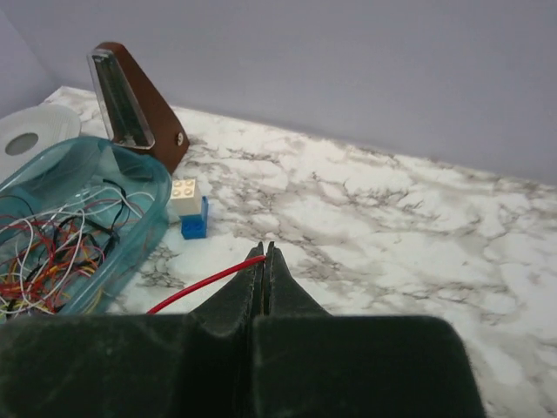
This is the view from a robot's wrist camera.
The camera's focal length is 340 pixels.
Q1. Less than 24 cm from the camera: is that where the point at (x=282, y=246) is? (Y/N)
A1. N

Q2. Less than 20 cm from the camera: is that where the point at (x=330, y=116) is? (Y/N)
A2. N

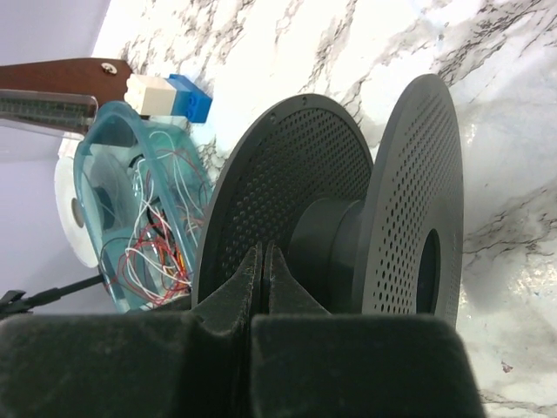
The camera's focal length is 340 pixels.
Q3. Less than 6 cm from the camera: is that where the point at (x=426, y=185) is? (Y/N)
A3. N

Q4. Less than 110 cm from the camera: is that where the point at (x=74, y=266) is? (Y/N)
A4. Y

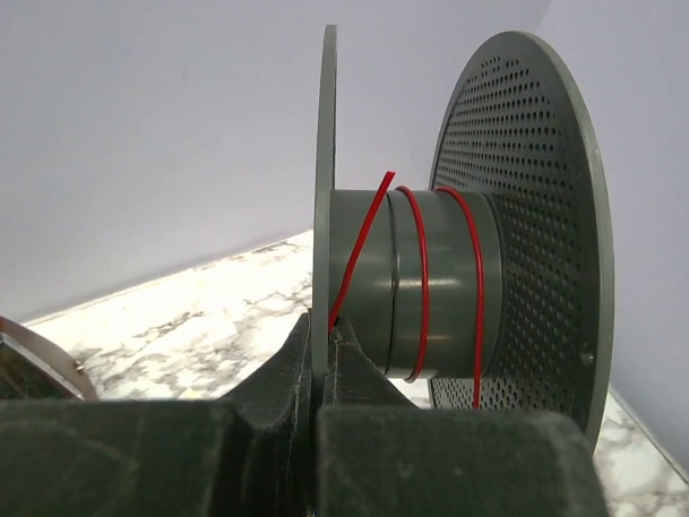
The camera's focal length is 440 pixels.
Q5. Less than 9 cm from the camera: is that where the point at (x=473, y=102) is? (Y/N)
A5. N

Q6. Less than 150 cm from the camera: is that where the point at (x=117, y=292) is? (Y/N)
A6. Y

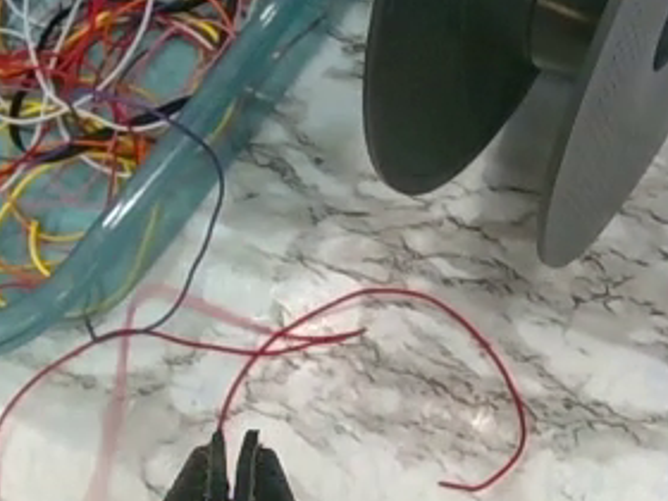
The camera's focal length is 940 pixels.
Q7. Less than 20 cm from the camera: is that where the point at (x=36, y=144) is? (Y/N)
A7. N

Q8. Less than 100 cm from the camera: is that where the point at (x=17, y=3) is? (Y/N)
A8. Y

